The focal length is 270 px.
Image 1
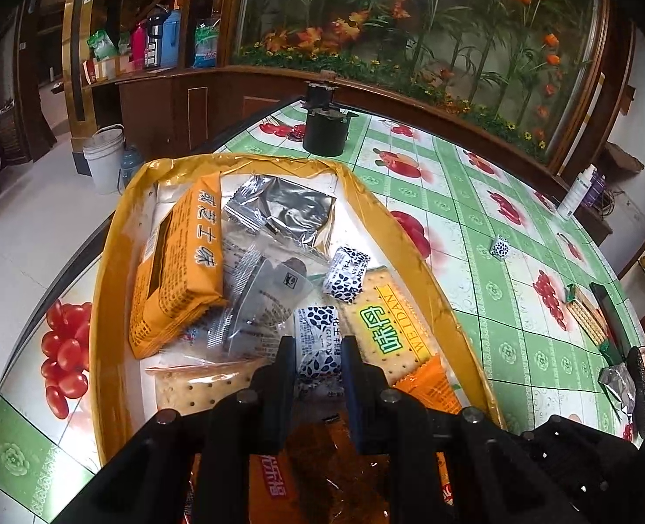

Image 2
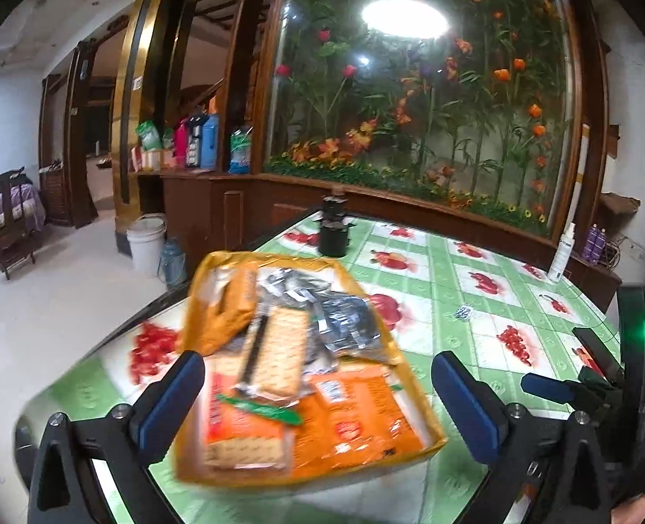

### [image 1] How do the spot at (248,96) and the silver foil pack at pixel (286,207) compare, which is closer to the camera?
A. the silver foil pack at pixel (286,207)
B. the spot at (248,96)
A.

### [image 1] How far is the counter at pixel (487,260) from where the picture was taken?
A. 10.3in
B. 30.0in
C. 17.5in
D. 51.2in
A.

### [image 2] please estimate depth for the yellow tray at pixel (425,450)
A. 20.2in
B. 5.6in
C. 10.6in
B.

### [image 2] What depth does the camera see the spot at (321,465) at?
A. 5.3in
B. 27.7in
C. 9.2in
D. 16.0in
A.

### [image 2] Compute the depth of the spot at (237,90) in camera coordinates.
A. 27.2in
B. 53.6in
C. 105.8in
B.

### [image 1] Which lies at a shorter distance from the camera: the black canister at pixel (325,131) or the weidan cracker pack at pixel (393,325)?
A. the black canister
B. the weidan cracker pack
B.

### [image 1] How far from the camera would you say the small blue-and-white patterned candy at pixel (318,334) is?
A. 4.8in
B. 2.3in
A.

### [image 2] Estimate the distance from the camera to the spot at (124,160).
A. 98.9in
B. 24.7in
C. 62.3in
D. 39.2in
C.

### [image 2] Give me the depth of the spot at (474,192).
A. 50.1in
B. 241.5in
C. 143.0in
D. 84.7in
A.

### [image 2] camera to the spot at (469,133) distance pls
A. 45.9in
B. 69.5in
A.

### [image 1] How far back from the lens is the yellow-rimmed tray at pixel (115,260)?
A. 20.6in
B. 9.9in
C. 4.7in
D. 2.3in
C.

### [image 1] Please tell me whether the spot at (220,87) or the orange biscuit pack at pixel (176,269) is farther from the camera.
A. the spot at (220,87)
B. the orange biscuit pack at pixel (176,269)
A.

